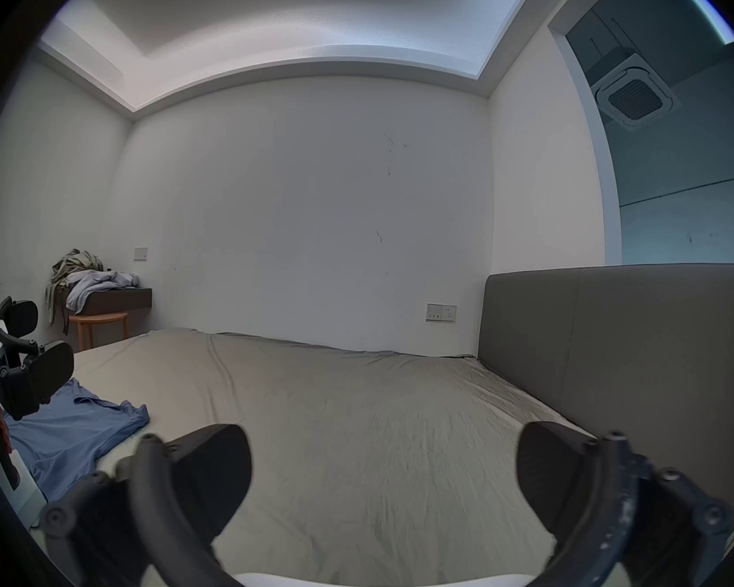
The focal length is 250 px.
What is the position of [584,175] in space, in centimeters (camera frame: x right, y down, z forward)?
(76.7, -44.5, 59.8)

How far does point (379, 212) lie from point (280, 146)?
789mm

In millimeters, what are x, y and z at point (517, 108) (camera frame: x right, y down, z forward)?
(824, -1079, 990)

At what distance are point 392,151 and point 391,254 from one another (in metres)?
0.644

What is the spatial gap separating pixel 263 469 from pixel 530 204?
4.524 ft

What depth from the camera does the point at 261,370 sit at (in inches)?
36.18

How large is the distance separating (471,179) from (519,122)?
0.472m

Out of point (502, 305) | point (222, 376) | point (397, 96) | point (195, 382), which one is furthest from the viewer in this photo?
point (397, 96)

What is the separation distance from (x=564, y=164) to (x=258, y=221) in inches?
62.16

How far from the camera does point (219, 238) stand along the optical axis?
1377 millimetres

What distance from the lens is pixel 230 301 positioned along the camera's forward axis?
1388mm

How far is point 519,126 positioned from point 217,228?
6.143 feet

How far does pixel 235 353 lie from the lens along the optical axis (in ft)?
3.510

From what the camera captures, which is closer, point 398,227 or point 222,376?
point 222,376

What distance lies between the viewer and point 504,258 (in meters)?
1.212

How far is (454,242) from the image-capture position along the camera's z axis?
1.364 meters

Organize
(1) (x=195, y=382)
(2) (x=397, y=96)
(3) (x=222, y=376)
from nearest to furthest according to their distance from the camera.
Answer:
1. (1) (x=195, y=382)
2. (3) (x=222, y=376)
3. (2) (x=397, y=96)

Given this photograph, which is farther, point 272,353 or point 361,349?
point 361,349

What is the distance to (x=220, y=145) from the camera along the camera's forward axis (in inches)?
53.51

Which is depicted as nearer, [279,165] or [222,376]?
[222,376]

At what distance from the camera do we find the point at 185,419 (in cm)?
48.1

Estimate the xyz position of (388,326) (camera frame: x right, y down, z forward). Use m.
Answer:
(0.121, 0.187, 1.384)

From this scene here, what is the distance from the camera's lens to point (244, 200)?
1.370 meters
